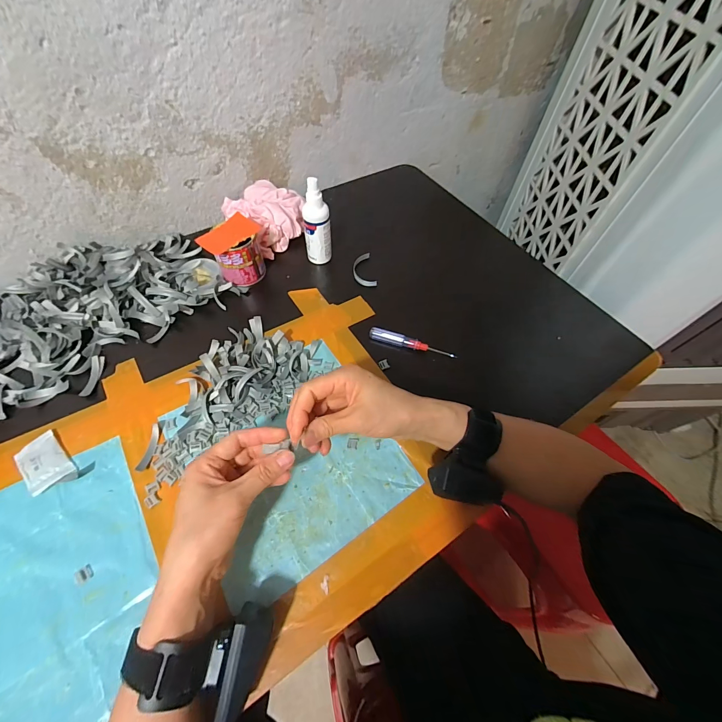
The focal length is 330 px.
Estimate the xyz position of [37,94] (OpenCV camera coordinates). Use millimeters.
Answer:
(-360, -297, 363)

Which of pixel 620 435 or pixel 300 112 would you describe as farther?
pixel 620 435

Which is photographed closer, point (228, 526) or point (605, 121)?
point (228, 526)

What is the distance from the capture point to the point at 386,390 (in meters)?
0.308

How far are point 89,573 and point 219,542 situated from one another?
16.9cm

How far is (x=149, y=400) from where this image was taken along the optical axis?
399 millimetres

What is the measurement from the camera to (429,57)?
57.9 centimetres

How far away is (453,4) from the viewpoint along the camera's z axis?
53.3 centimetres

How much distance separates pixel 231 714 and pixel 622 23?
100.4cm

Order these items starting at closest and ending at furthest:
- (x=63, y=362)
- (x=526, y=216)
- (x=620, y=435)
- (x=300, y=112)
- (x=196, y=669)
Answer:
(x=196, y=669)
(x=63, y=362)
(x=300, y=112)
(x=526, y=216)
(x=620, y=435)

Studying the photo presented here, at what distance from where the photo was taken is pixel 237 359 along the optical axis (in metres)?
0.423

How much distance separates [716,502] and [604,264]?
3.556 ft

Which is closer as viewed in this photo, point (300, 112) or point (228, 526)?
point (228, 526)

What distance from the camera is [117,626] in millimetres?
285

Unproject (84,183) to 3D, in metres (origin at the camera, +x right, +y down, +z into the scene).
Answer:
(-0.375, -0.242, 0.442)

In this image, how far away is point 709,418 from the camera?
115.5cm

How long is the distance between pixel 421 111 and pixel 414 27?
0.130 metres

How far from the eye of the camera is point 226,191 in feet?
1.808

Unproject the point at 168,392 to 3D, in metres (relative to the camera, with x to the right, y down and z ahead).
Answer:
(-0.241, 0.040, 0.406)

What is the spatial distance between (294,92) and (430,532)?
25.14 inches

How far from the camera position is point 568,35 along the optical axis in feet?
2.284

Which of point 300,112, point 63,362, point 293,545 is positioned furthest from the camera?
point 300,112

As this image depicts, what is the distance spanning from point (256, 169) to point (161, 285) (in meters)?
0.258
